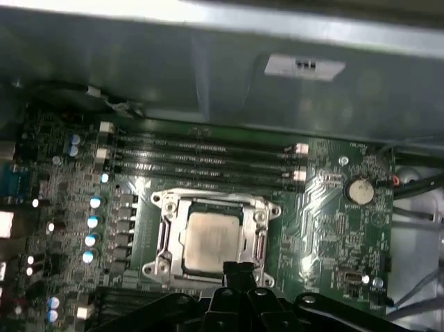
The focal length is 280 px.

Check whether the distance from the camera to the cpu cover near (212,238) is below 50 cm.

yes

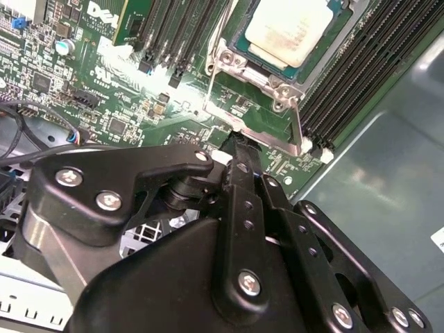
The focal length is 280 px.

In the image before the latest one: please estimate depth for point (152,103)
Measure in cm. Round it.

20 cm

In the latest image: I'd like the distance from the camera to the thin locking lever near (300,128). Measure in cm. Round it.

21 cm

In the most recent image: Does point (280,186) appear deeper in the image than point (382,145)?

no

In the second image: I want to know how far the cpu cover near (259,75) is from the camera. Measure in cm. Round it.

19 cm

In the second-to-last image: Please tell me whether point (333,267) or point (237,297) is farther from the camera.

point (333,267)

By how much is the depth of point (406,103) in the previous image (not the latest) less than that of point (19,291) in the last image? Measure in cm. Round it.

6 cm

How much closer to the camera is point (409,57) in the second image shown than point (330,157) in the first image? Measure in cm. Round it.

4 cm

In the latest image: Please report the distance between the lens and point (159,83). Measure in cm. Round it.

19 cm

